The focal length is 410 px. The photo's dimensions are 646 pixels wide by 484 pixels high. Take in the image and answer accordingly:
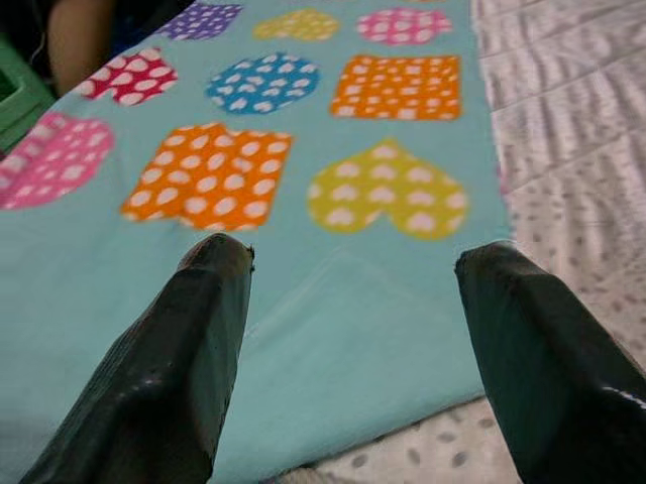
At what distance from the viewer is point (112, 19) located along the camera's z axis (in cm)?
85.1

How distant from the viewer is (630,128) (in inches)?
15.28

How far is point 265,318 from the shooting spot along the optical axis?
0.872ft

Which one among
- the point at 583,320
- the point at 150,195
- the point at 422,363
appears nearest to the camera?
the point at 583,320

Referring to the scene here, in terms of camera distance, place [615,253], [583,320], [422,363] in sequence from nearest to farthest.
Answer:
1. [583,320]
2. [422,363]
3. [615,253]

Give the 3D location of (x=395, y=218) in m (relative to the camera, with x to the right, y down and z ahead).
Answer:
(0.057, -0.016, 0.321)

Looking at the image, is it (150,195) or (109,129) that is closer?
(150,195)

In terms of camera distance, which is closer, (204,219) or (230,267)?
(230,267)

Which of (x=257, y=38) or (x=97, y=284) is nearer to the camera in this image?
(x=97, y=284)

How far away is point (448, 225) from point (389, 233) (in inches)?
1.81

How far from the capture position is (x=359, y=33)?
21.88 inches

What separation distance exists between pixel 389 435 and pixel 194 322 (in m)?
0.188

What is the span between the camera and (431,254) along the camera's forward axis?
0.967 feet

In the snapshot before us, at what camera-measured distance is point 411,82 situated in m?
0.460

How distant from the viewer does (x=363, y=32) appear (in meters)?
0.557

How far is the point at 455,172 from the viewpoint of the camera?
35.2 cm

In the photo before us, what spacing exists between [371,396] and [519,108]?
1.122ft

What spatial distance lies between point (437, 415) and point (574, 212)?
20.5 cm

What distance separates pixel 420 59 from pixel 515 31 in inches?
6.27

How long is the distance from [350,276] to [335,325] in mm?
40

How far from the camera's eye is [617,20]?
21.56 inches

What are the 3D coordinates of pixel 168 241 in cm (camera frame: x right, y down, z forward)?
(-11.8, 0.2, 31.9)

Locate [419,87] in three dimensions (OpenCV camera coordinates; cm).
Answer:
(10.7, -16.5, 45.0)
